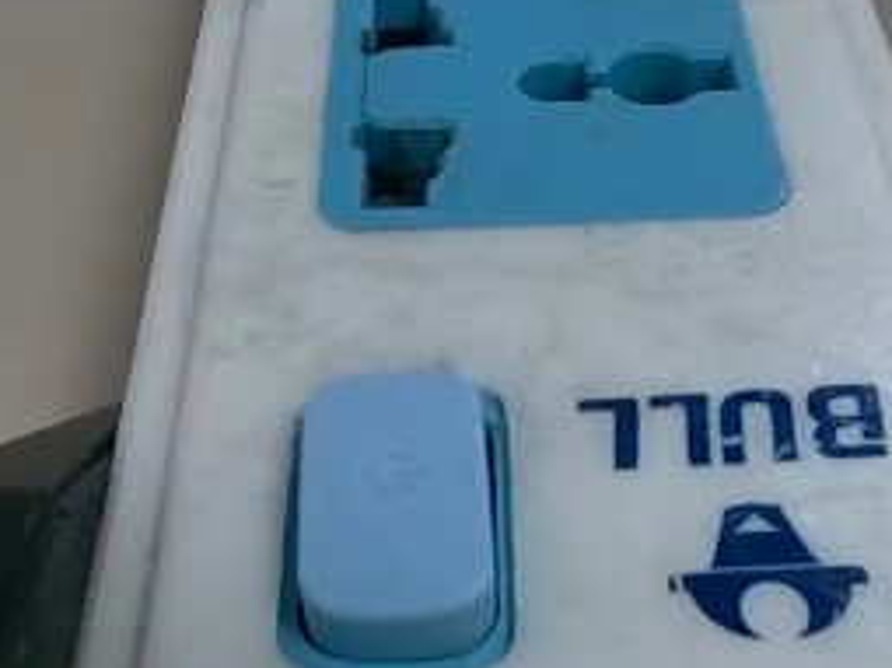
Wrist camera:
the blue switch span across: 1.1 centimeters
